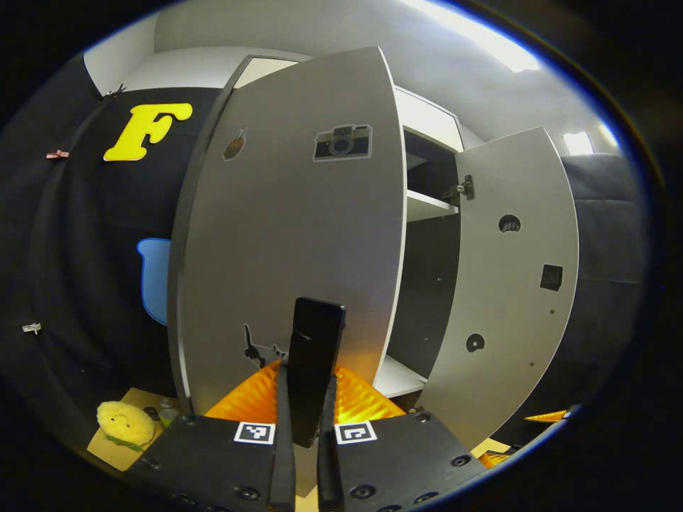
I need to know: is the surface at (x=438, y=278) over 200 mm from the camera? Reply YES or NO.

YES

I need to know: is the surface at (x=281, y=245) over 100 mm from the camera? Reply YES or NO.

YES

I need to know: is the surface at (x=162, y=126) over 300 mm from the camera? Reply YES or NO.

YES

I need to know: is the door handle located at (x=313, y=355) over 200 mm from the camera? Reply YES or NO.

NO

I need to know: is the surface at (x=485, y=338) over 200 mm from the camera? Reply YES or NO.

YES

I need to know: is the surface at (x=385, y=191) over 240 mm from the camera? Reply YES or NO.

NO

